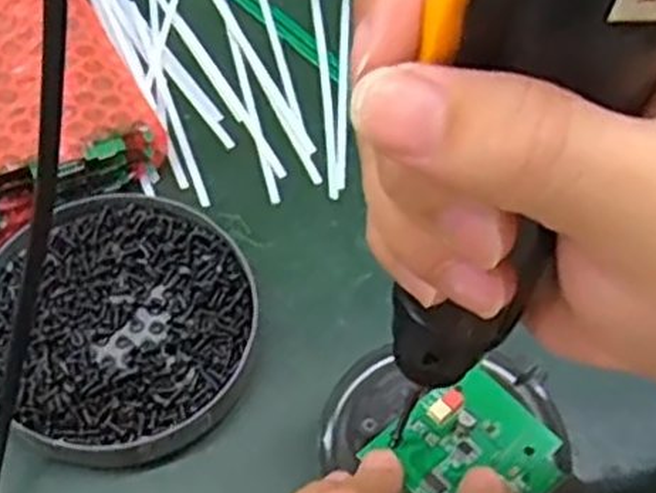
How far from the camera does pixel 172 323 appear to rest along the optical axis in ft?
1.091

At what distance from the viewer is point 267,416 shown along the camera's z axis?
326 mm

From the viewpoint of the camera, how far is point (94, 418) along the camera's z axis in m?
0.303

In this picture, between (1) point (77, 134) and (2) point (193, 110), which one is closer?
(1) point (77, 134)

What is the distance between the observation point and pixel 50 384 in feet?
1.011

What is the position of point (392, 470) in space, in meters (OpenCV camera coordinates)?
(0.021, 0.076, 0.287)

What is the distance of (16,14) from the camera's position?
15.59 inches

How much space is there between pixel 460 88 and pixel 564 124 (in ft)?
0.061

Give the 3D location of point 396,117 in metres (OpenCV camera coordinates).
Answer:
(0.012, -0.023, 0.154)

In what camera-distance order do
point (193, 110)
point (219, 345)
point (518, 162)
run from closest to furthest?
point (518, 162) → point (219, 345) → point (193, 110)

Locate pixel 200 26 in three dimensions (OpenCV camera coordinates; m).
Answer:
(-0.067, -0.115, 0.447)

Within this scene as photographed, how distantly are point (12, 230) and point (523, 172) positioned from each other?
27.6 centimetres

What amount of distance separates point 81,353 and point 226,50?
191 millimetres

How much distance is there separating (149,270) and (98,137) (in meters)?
0.062

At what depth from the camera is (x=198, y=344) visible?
326 mm

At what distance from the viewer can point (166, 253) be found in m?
0.349

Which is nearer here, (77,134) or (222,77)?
(77,134)

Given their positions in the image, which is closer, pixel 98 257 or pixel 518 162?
pixel 518 162

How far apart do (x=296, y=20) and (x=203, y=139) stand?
0.092 meters

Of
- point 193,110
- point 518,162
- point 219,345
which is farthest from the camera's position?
point 193,110

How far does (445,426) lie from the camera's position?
31.2cm

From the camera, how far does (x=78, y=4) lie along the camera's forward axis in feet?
1.330

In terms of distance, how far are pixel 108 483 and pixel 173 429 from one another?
3.6 centimetres
